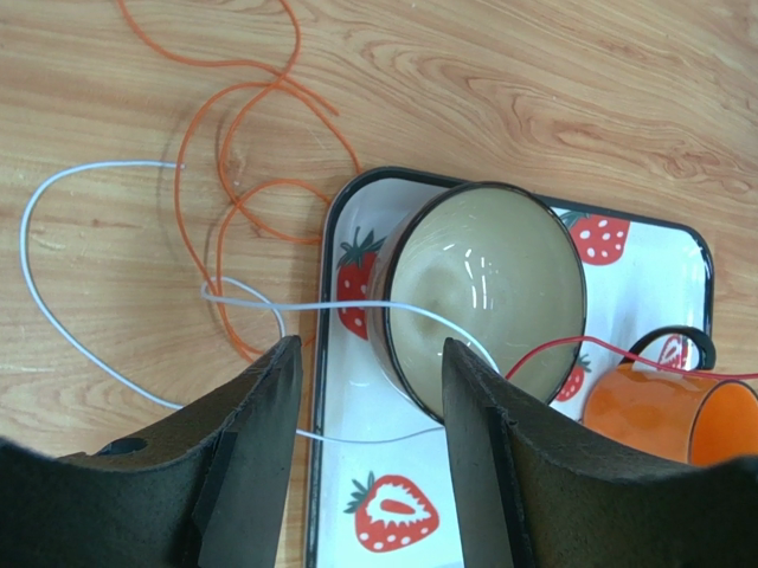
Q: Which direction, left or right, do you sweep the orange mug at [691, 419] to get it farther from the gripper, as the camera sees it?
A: right
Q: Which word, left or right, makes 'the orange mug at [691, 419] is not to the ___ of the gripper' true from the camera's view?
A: left
